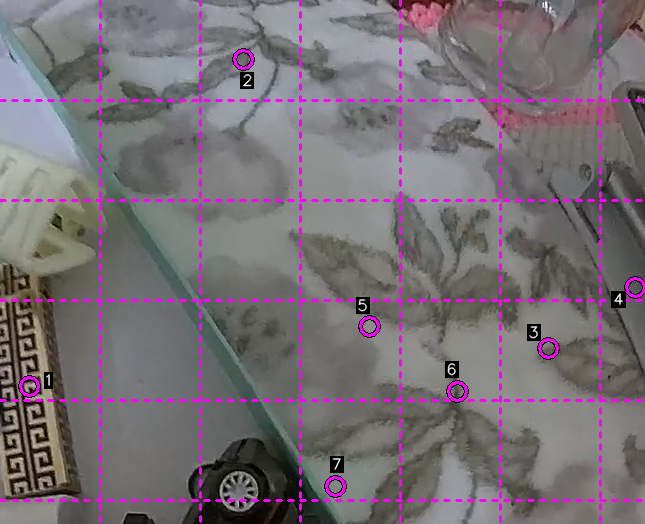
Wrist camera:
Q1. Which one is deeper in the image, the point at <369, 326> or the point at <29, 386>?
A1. point at <369, 326>

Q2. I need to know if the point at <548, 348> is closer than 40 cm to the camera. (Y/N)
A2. Y.

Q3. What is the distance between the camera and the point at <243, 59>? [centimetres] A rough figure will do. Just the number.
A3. 24

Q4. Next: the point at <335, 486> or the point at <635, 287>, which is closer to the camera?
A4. point at <335, 486>

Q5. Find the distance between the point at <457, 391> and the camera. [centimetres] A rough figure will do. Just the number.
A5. 17

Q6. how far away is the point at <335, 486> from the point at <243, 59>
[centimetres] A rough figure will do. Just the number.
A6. 19

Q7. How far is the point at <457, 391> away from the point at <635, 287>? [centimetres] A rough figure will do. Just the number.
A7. 10

